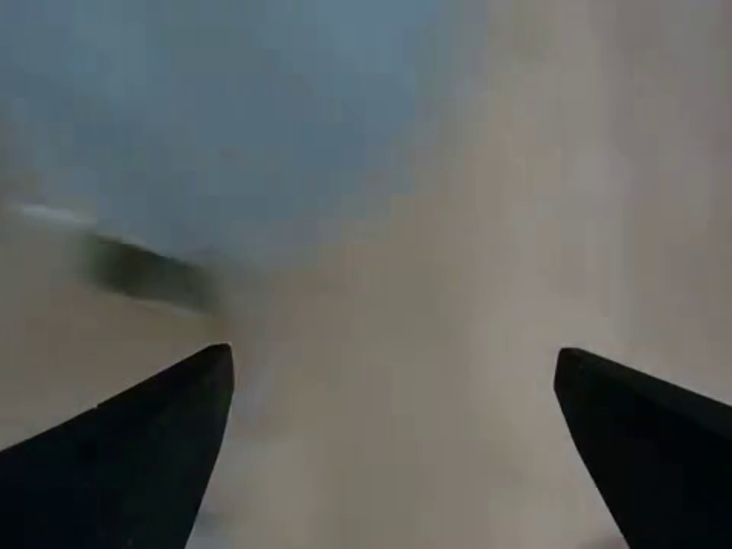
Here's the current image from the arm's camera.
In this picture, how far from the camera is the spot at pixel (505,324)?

0.246 metres

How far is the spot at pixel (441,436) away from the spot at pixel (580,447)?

0.140 metres

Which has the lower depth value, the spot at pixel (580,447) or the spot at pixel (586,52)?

The spot at pixel (580,447)

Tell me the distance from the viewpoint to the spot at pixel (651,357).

0.290 metres

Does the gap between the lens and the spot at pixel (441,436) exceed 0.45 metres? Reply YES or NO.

NO

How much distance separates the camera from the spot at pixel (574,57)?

0.257 metres

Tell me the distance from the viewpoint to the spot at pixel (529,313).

0.252 metres

